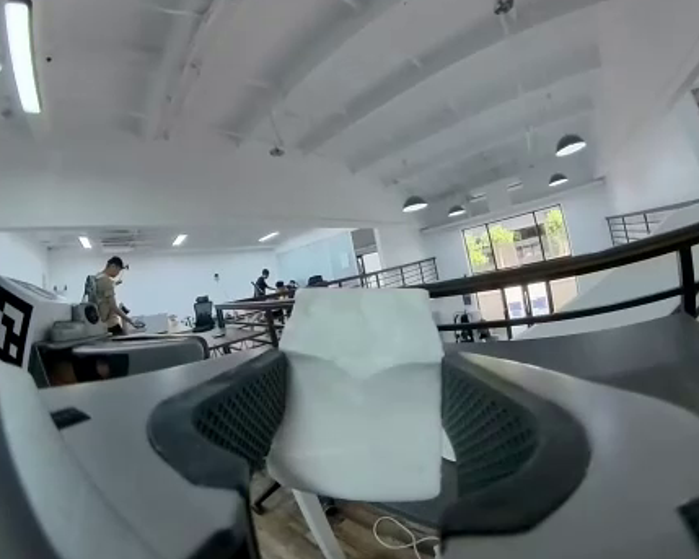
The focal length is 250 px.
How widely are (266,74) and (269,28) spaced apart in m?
0.720

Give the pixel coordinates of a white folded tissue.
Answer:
[359, 391]

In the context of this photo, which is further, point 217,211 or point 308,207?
point 308,207

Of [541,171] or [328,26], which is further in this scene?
[541,171]

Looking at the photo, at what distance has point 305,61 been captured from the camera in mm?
2309

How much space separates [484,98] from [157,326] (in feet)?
21.901

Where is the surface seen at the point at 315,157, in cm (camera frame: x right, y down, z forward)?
(-78.5, -264.3, 494.5)

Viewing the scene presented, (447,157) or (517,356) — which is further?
(447,157)

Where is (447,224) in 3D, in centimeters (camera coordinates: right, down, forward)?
(281.5, -154.2, 662.8)

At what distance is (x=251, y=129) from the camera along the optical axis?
3.383 m

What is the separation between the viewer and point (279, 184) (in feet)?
14.799

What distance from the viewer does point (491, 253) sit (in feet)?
20.129

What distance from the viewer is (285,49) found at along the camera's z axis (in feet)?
6.939

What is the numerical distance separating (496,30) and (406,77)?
148.3cm

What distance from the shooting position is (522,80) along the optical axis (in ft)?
9.282

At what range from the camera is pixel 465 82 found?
2.999 meters

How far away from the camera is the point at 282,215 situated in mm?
4609

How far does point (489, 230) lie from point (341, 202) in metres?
4.146
